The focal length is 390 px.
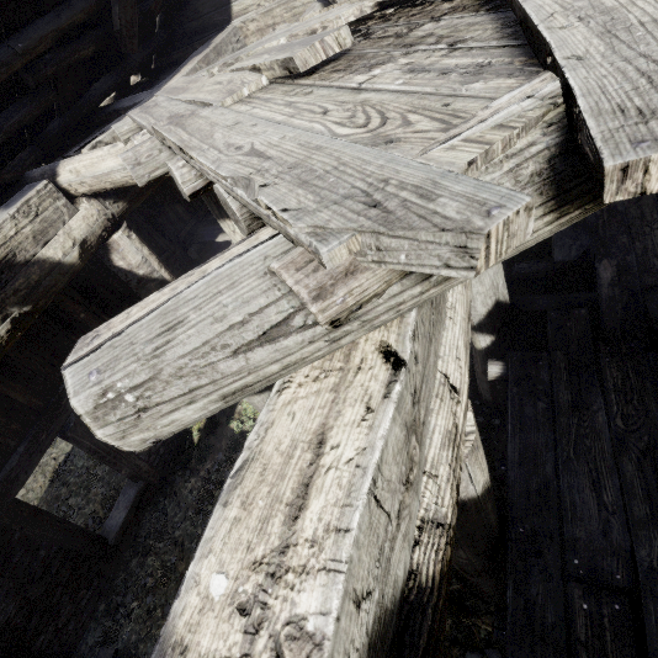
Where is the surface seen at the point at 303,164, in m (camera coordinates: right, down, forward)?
(-0.08, -0.53, 1.26)

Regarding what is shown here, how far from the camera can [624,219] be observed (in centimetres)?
505

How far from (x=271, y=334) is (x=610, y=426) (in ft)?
12.2

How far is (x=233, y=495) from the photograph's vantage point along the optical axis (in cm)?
105

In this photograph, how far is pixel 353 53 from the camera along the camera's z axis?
88.7 inches

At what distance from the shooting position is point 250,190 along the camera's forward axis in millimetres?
1290

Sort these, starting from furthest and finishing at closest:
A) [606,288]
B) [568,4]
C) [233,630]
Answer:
1. [606,288]
2. [568,4]
3. [233,630]

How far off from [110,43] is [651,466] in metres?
8.09

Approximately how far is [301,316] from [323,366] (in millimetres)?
214

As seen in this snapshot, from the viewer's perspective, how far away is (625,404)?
3612 millimetres

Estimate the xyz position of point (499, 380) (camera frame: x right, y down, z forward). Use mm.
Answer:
(1884, 558, 4367)

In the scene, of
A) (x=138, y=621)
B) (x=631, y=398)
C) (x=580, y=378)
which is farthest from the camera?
(x=138, y=621)

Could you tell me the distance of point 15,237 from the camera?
3.75 m

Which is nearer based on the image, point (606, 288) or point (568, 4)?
point (568, 4)

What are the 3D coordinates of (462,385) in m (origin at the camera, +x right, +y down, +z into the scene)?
(0.55, 0.23, 1.63)

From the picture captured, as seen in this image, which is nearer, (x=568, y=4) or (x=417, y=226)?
(x=417, y=226)

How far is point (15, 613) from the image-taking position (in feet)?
20.5

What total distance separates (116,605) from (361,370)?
32.4 ft

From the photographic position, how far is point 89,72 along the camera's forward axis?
5.73 meters

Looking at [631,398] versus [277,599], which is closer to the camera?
[277,599]

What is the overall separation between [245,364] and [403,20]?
251cm

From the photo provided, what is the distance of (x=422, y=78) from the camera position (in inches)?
60.5

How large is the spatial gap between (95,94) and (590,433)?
25.6ft
